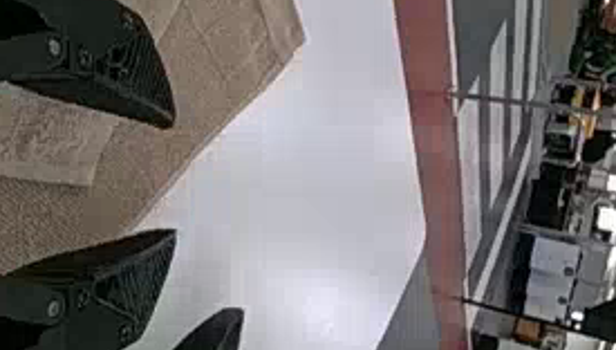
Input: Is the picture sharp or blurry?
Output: Somewhat blurry and low-resolution
Input: Give me the direct distance from pixel (348, 216) to the point located at (238, 21).
Output: Going straight from pixel (348, 216) to the point located at (238, 21) covers 291 millimeters.
Input: Checking: how far is the point located at (238, 21) from my camera right now?
Output: The point located at (238, 21) is at a depth of 332 millimeters.
Input: Pixel (484, 223) is how far from the camera?
Output: Pixel (484, 223) appears at a camera distance of 5759 millimeters.
Input: Depth reading at pixel (299, 39)?
Output: Looking through the camera, pixel (299, 39) is about 392 millimeters away.
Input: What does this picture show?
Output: A sideways view past black ridged gripper fingers shows a plain white surface beside a tan textured area, with a reddish strip, a grey and white floor and a cluttered room beyond.
